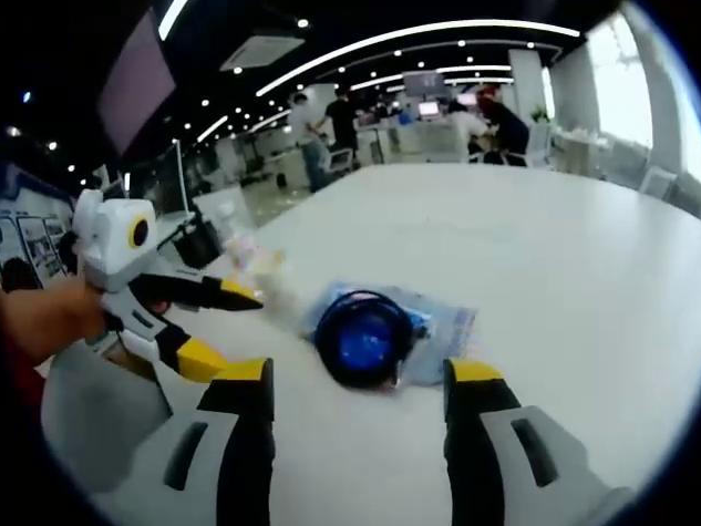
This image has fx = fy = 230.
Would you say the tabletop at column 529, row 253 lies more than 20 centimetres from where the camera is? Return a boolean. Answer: True
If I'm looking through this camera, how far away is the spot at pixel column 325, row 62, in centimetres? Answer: 363.5 centimetres.
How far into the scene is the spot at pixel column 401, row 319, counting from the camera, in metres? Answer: 0.234 metres.
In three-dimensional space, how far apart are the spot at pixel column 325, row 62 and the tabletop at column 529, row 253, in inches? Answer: 214.8 inches.
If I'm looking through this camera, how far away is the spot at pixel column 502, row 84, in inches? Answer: 120.9 inches.
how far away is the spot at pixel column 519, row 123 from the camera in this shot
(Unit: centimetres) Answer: 150.3 centimetres.
